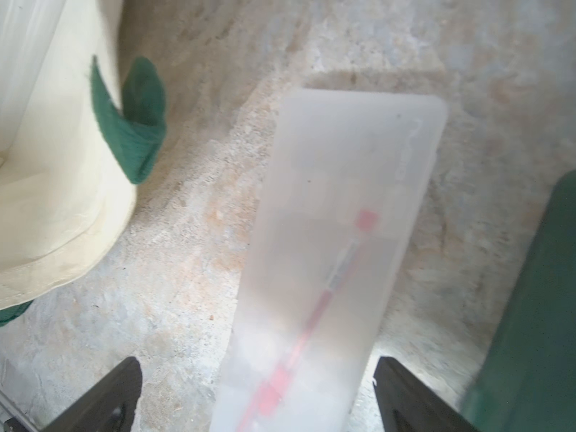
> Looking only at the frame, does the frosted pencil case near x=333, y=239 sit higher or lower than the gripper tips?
higher
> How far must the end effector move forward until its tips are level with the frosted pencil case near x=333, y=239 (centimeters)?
roughly 5.1cm
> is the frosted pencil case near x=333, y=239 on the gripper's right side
yes
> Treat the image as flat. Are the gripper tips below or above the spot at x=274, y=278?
below
